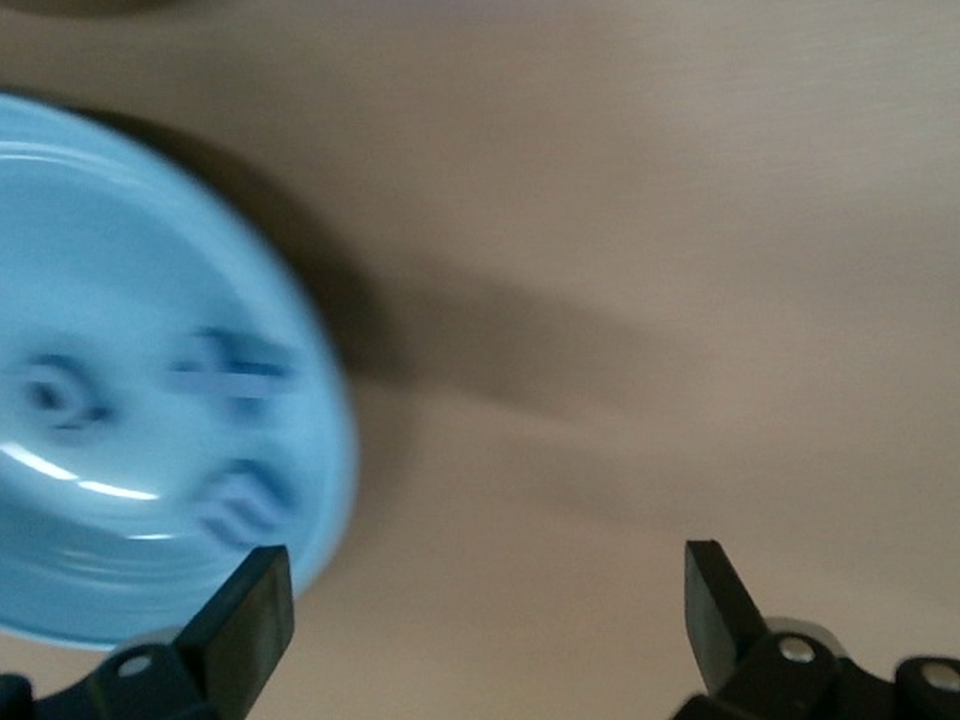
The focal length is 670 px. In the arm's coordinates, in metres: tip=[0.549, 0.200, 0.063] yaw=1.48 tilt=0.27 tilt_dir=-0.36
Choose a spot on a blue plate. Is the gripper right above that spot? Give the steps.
Blue plate: pixel (83, 238)
Going straight down, the gripper lands at: (515, 409)
Error right in the picture: about -0.134 m
Error up in the picture: about 0.062 m
Picture right, in the arm's axes = (cos(yaw), sin(yaw)) = (cos(1.48), sin(1.48)) = (0.091, 0.996)
Picture up, in the arm's axes = (-sin(yaw), cos(yaw)) = (-0.996, 0.091)
Move = error right * picture right + error up * picture up = -0.134 * (0.091, 0.996) + 0.062 * (-0.996, 0.091) = (-0.074, -0.128) m
Goal = tip + move = (0.549, 0.200) + (-0.074, -0.128) = (0.475, 0.072) m
Length of the move = sqrt((-0.074)^2 + (-0.128)^2) = 0.148 m
Lined up (within 0.02 m)? 0.148 >= 0.02, so no
